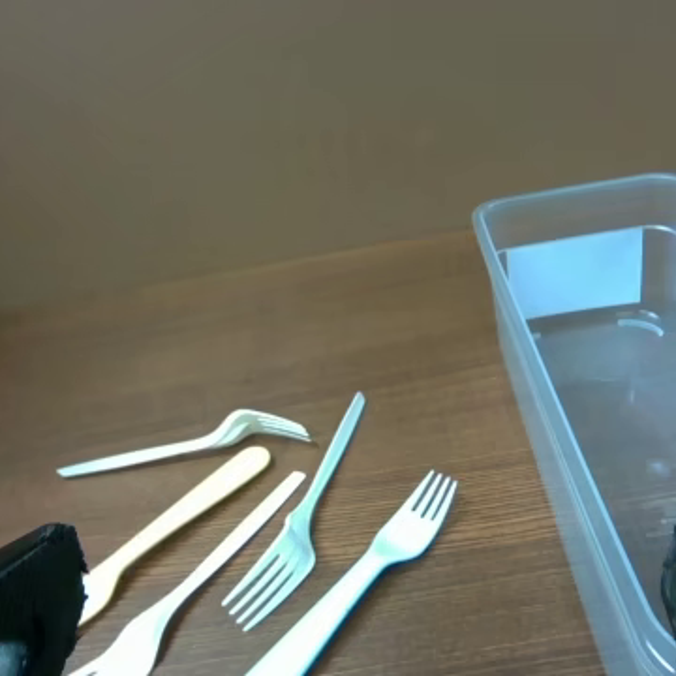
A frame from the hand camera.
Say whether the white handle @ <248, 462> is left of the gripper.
yes
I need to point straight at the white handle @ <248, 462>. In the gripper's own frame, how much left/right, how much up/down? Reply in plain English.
The in-plane displacement from the gripper axis to the white handle @ <248, 462> amounts to 3.0 inches left and 6.2 inches down.
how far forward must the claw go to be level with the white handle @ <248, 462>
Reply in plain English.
Along the gripper's pointing direction, the white handle @ <248, 462> lies ahead of the fingertips by 9.0 inches.
